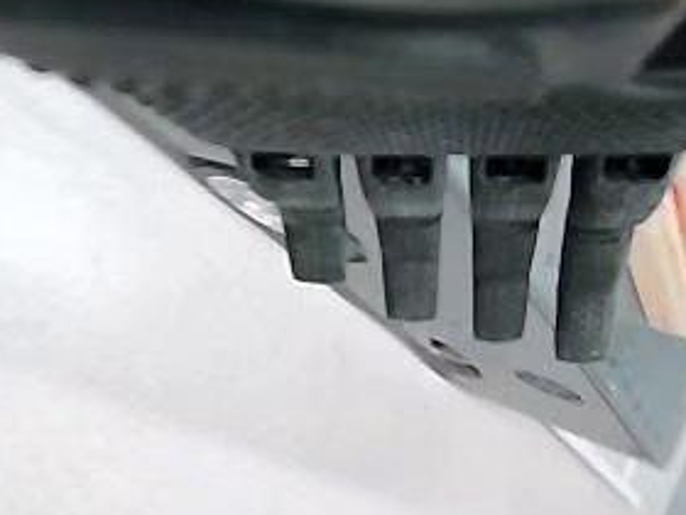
The depth of the spot at (94, 337) is 30.3 in.
The range from the camera to the spot at (155, 506) is 34.2 in.
Of the spot at (628, 64) and the spot at (62, 273), the more distant from the viewpoint is the spot at (62, 273).
Comparing the spot at (221, 342) and the spot at (393, 87), the more distant object is the spot at (221, 342).
The distance between the lens and the spot at (148, 462) is 33.3 in.
